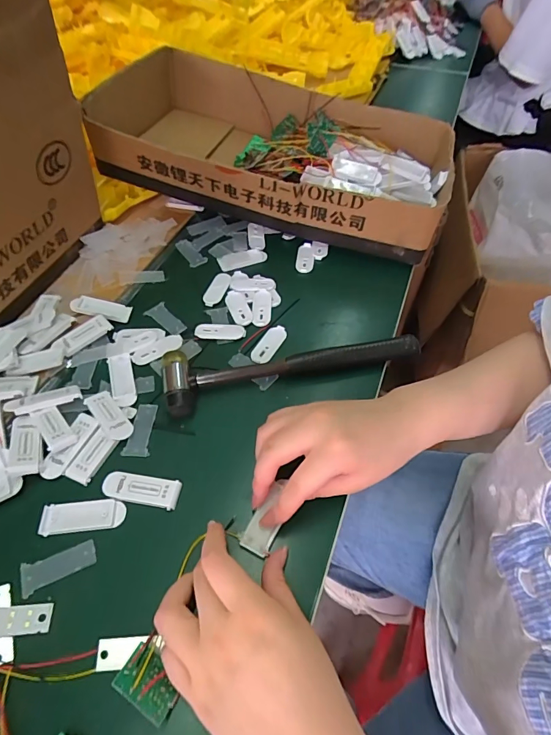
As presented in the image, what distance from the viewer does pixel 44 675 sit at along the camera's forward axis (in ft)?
0.783

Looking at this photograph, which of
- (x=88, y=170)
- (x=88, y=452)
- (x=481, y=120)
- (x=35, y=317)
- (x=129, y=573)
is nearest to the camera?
(x=129, y=573)

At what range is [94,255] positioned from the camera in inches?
17.94

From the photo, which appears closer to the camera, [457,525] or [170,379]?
[170,379]

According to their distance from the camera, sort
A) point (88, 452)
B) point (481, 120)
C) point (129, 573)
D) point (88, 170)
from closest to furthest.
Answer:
point (129, 573) → point (88, 452) → point (88, 170) → point (481, 120)

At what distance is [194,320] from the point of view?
1.355ft

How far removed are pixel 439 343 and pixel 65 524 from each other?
2.854ft

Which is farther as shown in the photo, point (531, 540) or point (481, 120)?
point (481, 120)

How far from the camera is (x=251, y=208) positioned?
18.23 inches

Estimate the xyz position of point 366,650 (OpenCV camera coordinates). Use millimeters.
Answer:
(198, 617, 875)

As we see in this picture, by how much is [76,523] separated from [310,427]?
0.185 meters

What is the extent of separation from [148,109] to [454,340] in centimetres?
76.4

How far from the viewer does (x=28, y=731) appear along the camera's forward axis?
225mm

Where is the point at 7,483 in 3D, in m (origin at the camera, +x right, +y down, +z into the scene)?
(-0.203, 0.088, 0.302)

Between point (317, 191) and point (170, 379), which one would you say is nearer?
point (170, 379)

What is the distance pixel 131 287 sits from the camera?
436 millimetres

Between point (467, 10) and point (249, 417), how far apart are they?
130.4 centimetres

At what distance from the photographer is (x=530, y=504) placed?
242 millimetres

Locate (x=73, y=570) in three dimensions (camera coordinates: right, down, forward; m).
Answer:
(-0.138, 0.139, 0.274)

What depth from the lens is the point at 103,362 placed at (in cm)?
37.6

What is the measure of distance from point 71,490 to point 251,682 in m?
0.187

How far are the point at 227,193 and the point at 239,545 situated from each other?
36.7 centimetres

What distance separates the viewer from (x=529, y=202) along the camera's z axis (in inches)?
40.97
